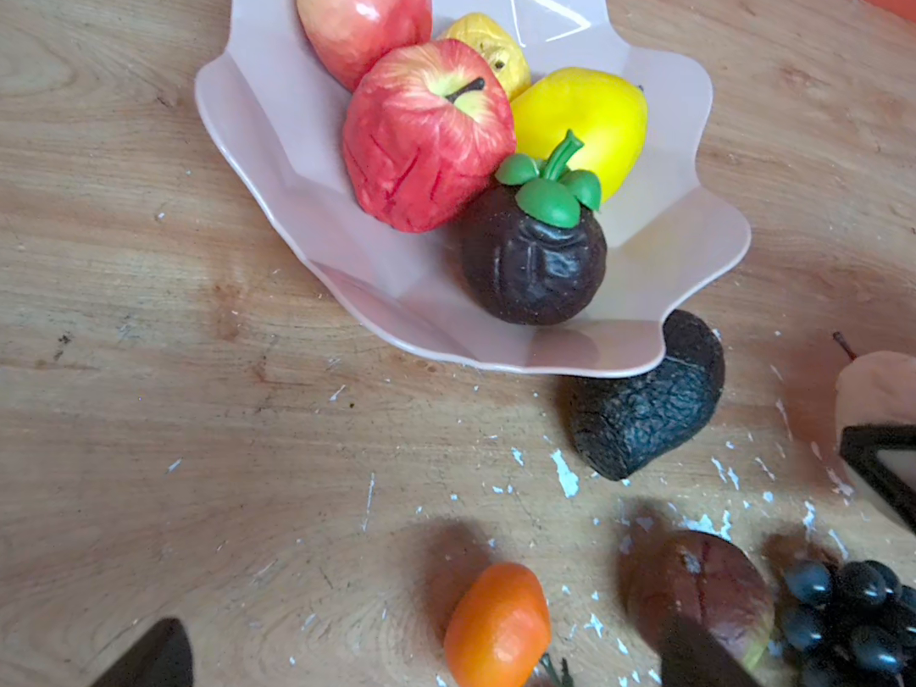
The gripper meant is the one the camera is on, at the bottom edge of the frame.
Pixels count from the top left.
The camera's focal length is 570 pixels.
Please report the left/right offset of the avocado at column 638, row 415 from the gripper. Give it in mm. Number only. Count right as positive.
+92
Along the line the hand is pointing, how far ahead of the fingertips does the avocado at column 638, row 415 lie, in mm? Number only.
134
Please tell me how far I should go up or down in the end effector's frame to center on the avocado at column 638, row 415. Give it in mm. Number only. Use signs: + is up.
-51
